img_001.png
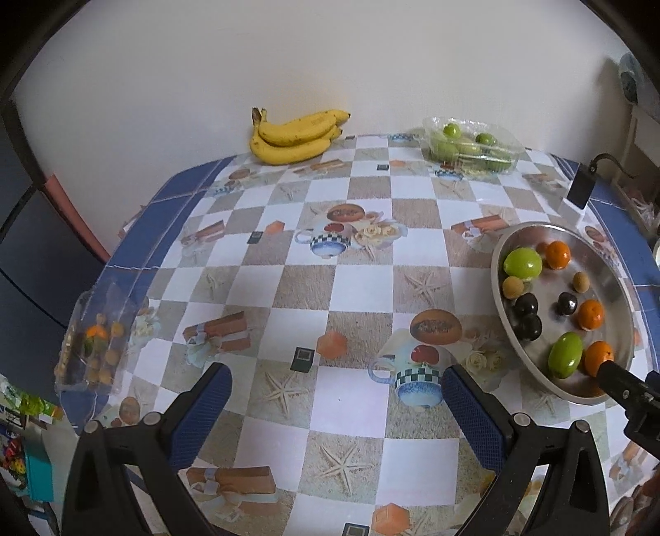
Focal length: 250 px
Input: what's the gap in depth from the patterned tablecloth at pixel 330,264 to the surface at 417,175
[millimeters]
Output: 69
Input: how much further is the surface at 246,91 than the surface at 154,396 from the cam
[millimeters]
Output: 186
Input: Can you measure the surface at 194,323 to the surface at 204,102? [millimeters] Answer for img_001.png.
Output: 548
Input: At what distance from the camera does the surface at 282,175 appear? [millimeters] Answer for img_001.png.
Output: 434
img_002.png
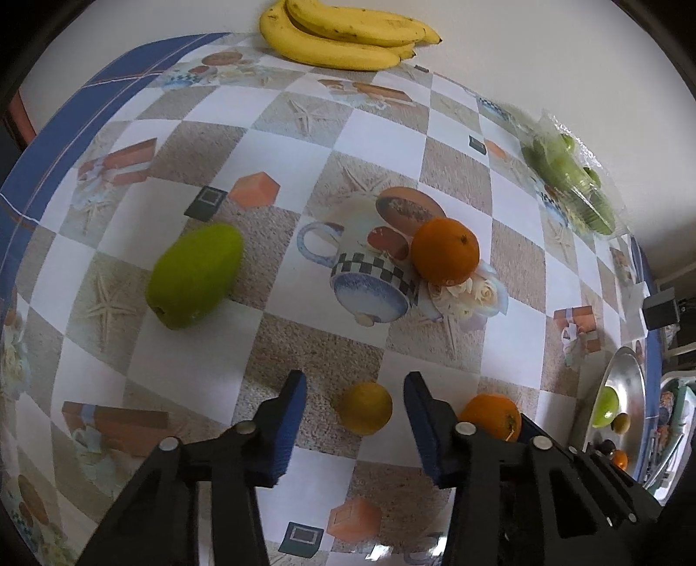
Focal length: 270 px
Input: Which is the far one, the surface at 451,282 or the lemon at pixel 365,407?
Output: surface at 451,282
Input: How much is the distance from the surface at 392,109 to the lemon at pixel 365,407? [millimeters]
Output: 239
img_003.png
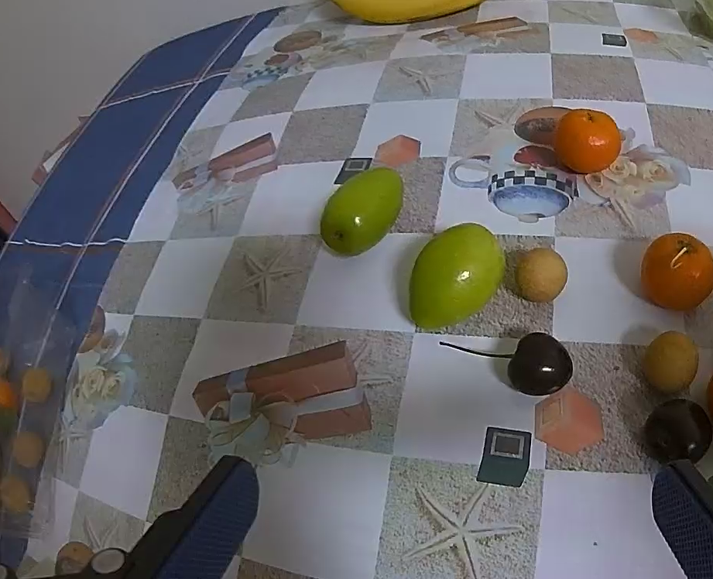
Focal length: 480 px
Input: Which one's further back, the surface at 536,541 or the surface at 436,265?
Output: surface at 436,265
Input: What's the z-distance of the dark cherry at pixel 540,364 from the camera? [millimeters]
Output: 182
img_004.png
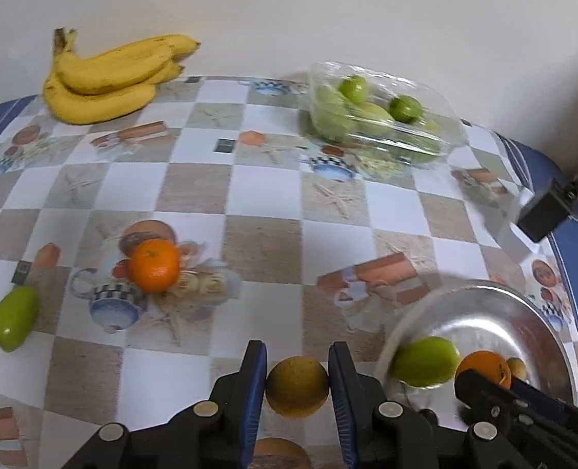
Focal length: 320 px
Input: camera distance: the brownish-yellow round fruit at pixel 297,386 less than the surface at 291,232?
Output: yes
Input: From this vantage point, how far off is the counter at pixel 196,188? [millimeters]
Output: 281
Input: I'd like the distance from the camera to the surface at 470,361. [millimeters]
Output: 147
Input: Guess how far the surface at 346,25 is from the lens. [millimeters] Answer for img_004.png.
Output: 352
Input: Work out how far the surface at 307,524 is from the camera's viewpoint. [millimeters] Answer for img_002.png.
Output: 105
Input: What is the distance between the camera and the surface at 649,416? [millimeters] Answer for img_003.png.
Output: 159
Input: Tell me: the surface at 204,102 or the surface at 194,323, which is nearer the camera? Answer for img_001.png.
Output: surface at 194,323
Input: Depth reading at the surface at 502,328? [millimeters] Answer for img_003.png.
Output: 214
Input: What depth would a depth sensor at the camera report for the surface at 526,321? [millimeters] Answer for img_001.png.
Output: 194
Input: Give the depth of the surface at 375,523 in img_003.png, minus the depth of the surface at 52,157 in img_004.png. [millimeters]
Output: -103
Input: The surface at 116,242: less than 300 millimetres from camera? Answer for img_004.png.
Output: yes
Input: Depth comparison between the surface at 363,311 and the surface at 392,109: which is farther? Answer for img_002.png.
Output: surface at 392,109
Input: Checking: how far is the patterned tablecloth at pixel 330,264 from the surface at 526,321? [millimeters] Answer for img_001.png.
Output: 226
